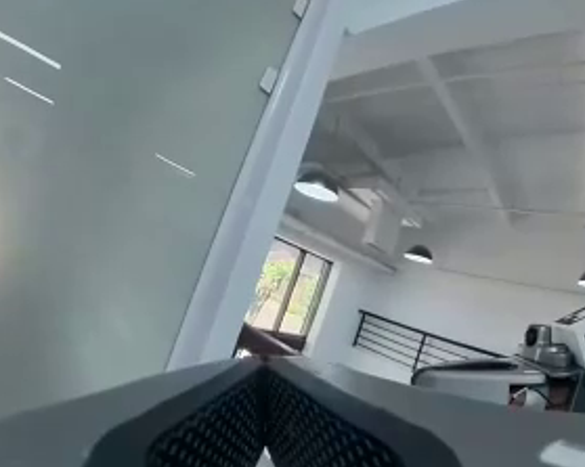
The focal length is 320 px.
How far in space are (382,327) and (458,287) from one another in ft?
5.109

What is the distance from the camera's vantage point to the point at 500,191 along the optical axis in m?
4.042

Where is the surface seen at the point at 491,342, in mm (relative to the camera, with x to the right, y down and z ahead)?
(3275, 1824, 4710)

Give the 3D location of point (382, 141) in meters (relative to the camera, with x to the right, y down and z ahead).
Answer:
(1.231, -1.231, 4.089)

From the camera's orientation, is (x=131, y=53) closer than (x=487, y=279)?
Yes

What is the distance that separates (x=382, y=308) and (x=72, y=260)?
6.002m

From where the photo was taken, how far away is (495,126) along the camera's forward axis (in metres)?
3.056

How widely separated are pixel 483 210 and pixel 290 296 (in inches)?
147.04

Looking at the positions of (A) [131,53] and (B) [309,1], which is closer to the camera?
(A) [131,53]

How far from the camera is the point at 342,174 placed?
4.654m

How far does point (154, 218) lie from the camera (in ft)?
2.334

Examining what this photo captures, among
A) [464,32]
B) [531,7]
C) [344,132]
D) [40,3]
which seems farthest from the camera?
[344,132]

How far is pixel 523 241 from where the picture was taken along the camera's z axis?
471.2 cm

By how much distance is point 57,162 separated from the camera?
0.544 metres

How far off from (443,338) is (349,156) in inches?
139.19

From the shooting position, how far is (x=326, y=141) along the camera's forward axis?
408.8cm

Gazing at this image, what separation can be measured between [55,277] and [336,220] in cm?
471.4

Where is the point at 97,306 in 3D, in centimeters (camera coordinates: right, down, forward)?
(-44.3, 17.7, 64.3)

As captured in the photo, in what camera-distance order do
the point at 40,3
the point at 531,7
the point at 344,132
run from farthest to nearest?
1. the point at 344,132
2. the point at 531,7
3. the point at 40,3

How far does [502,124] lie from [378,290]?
392.6 centimetres

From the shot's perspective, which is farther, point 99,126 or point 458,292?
point 458,292

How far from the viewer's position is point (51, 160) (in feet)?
1.753

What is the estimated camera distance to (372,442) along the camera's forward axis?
2.66 inches
